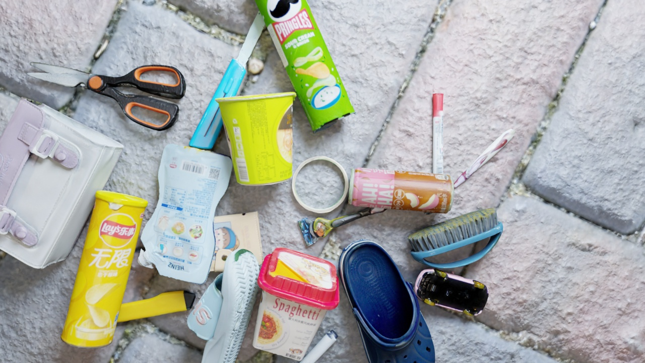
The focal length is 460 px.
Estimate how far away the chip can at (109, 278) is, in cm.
66.3
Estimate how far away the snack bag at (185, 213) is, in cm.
67.2
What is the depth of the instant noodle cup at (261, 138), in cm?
65.5
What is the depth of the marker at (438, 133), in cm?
70.3
